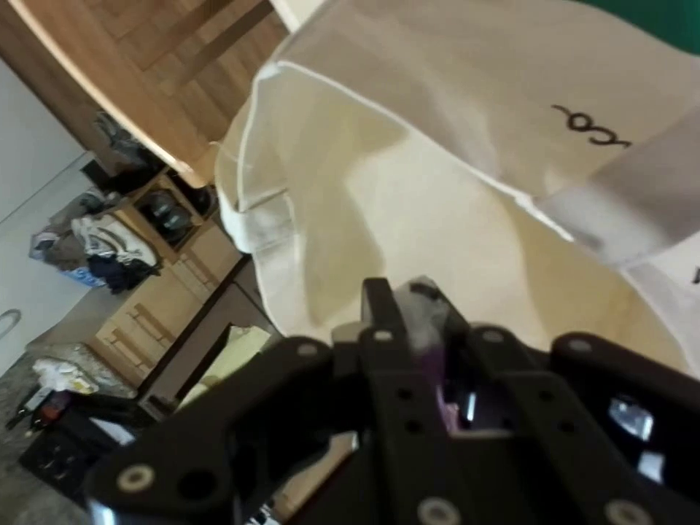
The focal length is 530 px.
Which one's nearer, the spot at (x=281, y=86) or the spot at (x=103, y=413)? the spot at (x=281, y=86)
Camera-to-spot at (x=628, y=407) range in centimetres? about 11.2 centimetres
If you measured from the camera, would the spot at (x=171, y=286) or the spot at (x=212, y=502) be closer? the spot at (x=212, y=502)
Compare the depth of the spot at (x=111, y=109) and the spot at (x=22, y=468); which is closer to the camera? the spot at (x=111, y=109)
